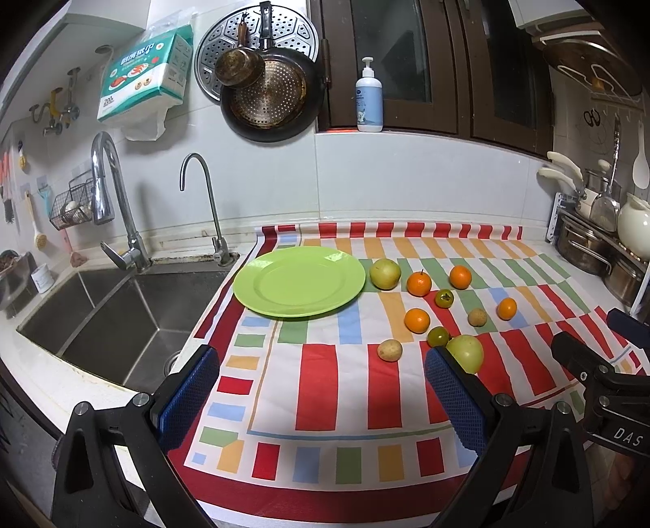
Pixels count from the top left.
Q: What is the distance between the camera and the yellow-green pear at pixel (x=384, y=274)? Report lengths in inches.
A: approximately 14.8 inches
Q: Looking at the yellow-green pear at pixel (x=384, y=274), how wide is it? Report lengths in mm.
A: approximately 51 millimeters
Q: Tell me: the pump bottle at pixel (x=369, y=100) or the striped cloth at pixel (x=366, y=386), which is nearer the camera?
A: the striped cloth
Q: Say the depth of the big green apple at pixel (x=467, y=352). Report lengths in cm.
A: approximately 22.6 centimeters
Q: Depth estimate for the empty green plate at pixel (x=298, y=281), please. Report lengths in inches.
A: approximately 16.8 inches
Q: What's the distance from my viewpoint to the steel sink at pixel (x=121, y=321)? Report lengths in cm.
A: approximately 48.9 centimeters
